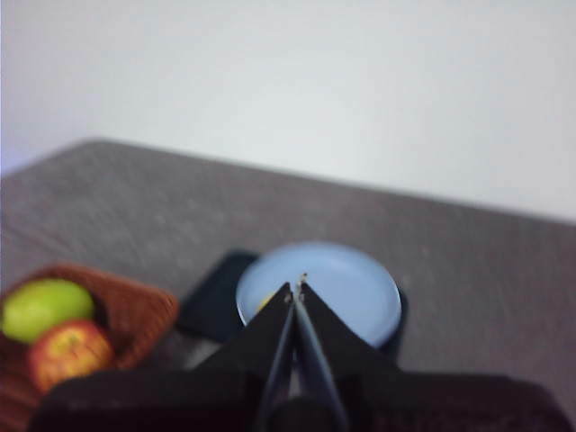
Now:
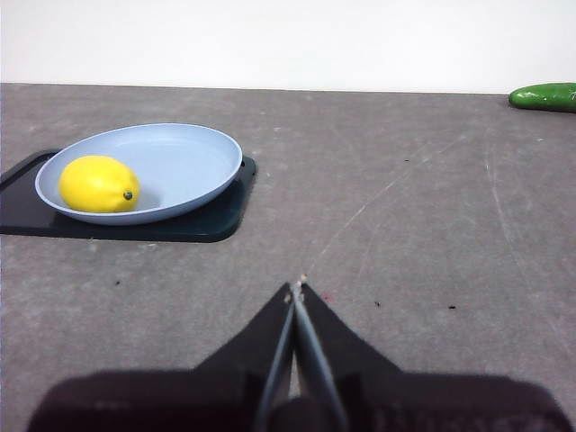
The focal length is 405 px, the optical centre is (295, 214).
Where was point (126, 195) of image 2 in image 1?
hidden
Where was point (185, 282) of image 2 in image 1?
out of view
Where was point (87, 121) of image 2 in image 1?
[263, 217]
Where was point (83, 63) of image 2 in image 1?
[260, 151]
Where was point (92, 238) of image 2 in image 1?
hidden
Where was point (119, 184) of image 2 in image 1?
hidden
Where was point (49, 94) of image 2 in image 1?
[230, 175]
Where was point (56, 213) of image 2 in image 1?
hidden
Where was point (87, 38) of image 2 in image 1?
[268, 133]
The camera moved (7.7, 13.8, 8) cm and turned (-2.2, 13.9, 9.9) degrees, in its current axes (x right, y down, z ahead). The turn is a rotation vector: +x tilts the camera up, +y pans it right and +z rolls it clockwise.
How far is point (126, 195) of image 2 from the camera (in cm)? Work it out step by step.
Match in image 1: hidden, so can't triangulate
Depth by eye ≈ 35.1 cm
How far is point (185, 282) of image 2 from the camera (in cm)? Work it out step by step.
Match in image 1: out of view, so can't triangulate
Depth by eye ≈ 31.4 cm
